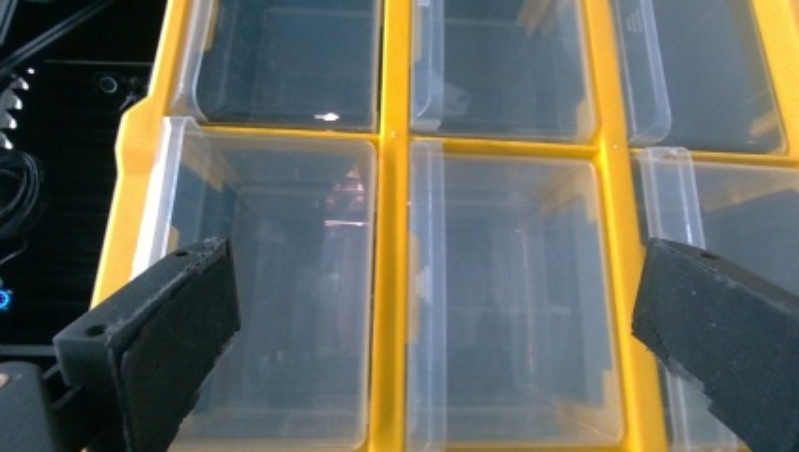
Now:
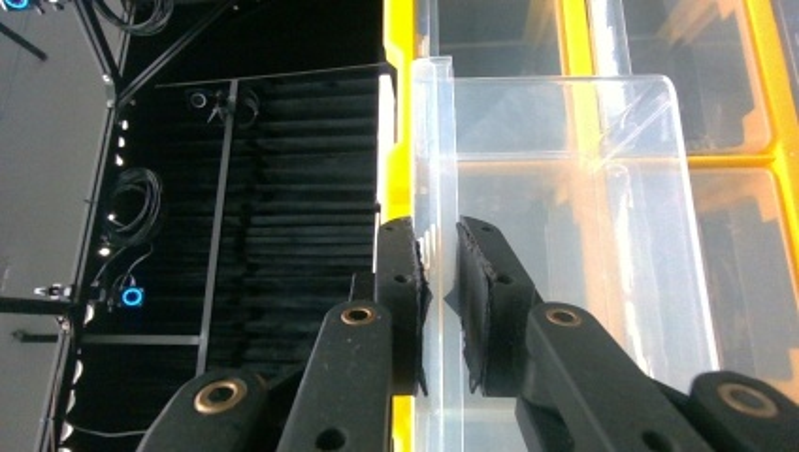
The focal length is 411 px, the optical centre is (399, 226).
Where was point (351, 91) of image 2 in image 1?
hidden
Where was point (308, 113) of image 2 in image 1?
hidden
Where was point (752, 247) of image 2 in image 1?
[569, 251]
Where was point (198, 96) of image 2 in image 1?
[108, 80]
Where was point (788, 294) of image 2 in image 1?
[600, 307]
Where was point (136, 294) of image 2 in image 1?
[3, 297]
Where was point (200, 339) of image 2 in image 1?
hidden
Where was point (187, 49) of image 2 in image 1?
[89, 24]
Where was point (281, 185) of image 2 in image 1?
hidden
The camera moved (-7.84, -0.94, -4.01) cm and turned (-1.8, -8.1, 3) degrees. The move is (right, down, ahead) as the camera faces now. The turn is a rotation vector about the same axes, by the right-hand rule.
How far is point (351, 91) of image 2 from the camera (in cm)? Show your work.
In image 1: hidden, so can't triangulate
Estimated depth ≈ 222.7 cm
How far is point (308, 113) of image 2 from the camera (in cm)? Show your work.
In image 1: hidden, so can't triangulate
Estimated depth ≈ 221.3 cm
